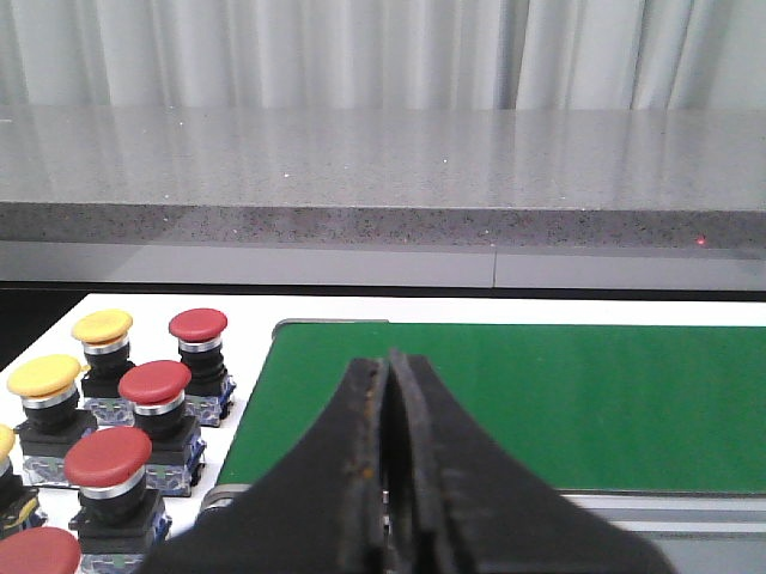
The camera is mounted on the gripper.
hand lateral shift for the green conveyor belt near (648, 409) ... Right by 14.4cm.
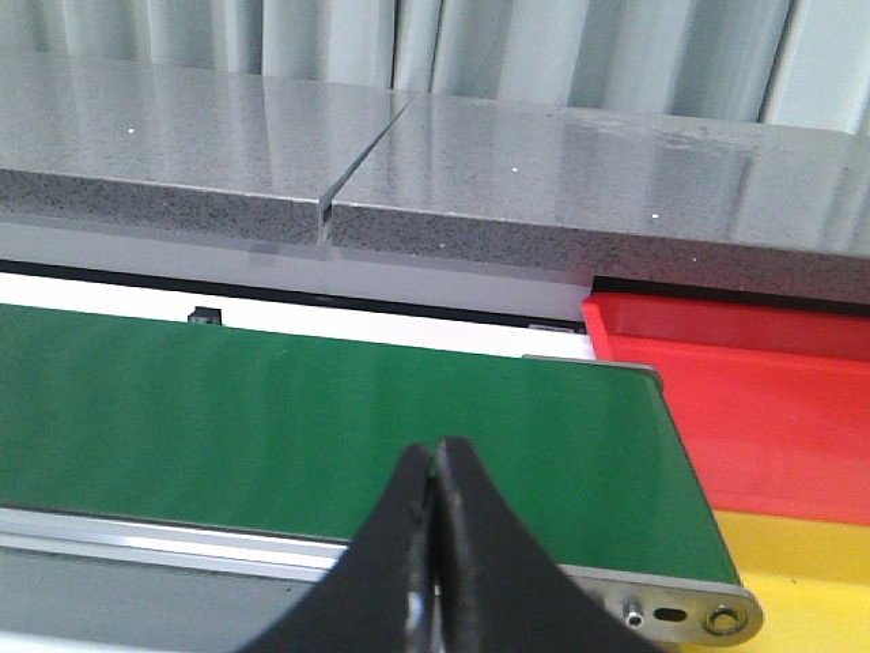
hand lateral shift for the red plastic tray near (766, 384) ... Right by 24.5cm.
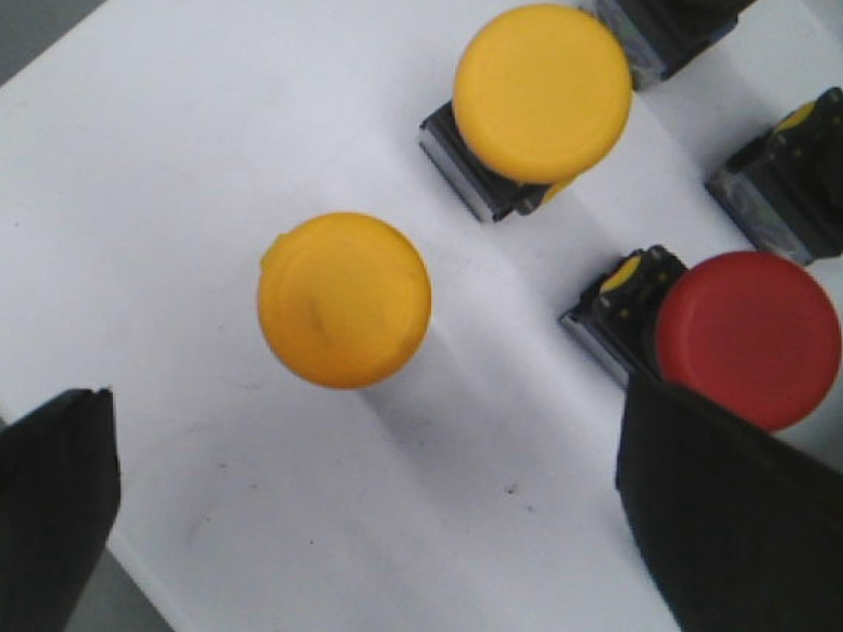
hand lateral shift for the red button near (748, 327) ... Right by 8.1cm.
